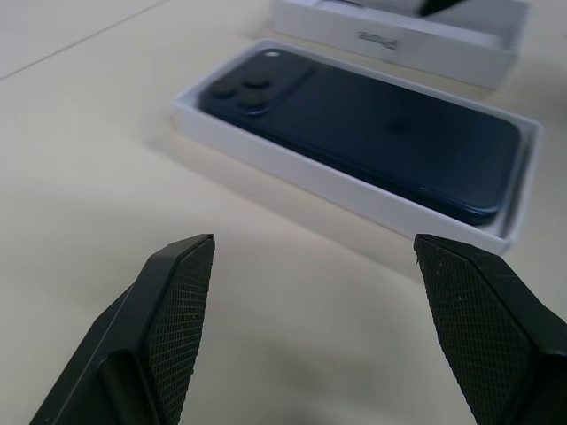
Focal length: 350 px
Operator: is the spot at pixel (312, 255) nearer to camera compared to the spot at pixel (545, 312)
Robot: No.
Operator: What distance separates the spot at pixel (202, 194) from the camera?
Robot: About 16 cm.
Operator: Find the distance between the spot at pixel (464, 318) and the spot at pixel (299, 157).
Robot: About 10 cm.
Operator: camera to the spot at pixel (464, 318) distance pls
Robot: About 7 cm.
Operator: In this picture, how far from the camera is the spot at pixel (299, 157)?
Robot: About 15 cm.
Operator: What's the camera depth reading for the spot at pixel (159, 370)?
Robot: About 6 cm.
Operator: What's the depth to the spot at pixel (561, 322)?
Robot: About 6 cm.
